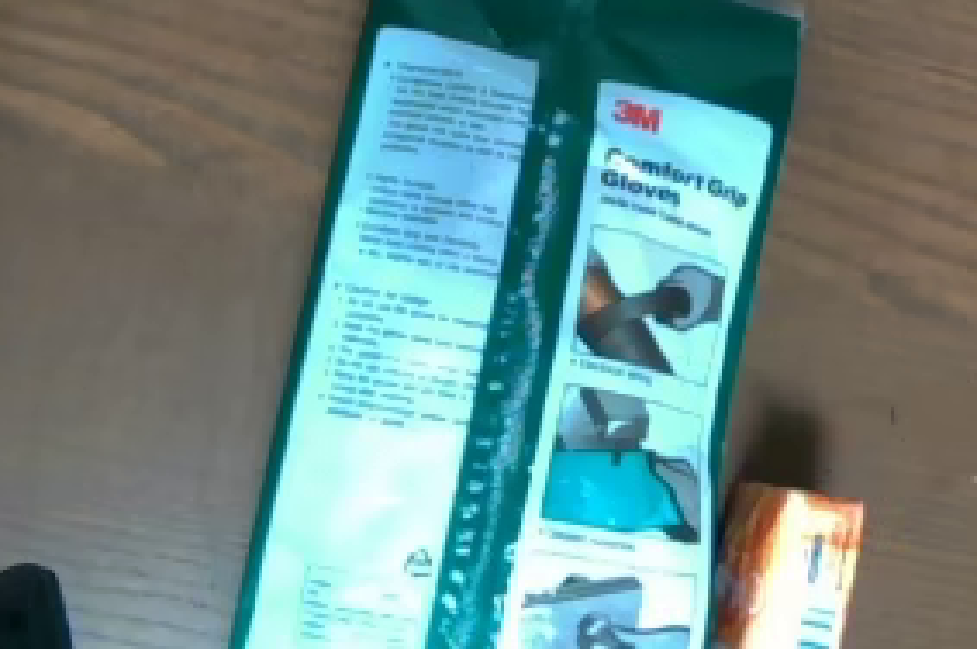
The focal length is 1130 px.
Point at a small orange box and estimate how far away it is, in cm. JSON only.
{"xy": [788, 529], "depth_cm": 32.2}
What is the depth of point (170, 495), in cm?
34.9
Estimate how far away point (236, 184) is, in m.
0.367
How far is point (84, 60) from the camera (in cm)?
36.7
